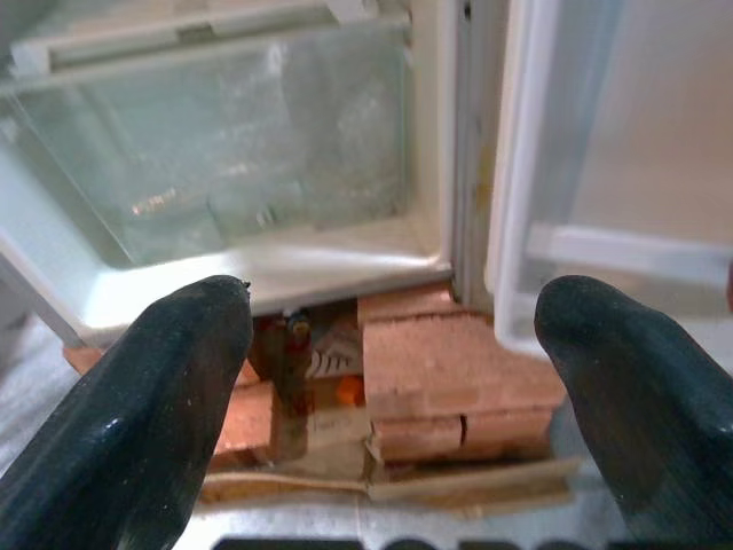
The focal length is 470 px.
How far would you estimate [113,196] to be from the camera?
19.04 inches

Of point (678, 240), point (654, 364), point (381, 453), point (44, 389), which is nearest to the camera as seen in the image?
point (654, 364)

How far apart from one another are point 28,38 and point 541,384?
1.850 ft

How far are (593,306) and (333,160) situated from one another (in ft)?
1.446

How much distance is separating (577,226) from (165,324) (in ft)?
0.889

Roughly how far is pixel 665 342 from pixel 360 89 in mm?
424

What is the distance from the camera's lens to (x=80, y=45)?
389 millimetres

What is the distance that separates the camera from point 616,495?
8.0cm

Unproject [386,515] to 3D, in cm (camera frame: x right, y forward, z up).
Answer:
(2.0, 55.9, -28.8)

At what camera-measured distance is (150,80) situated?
0.410 meters

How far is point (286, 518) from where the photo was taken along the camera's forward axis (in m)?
0.564

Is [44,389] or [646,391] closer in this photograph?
[646,391]

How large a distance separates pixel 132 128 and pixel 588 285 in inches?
18.16

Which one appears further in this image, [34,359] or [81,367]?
[34,359]

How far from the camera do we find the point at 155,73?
405mm

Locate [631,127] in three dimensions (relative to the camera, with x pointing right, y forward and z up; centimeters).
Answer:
(16.5, 29.4, 9.2)

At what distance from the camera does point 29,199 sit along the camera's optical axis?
1.417 ft

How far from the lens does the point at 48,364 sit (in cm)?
76.3

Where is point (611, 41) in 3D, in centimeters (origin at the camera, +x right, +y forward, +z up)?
(13.6, 26.2, 13.1)

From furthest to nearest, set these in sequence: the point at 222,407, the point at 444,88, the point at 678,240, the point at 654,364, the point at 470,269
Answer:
the point at 470,269 → the point at 444,88 → the point at 678,240 → the point at 222,407 → the point at 654,364

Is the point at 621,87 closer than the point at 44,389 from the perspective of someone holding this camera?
Yes

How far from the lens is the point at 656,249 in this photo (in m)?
0.271

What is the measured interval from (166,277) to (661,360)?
1.747 ft
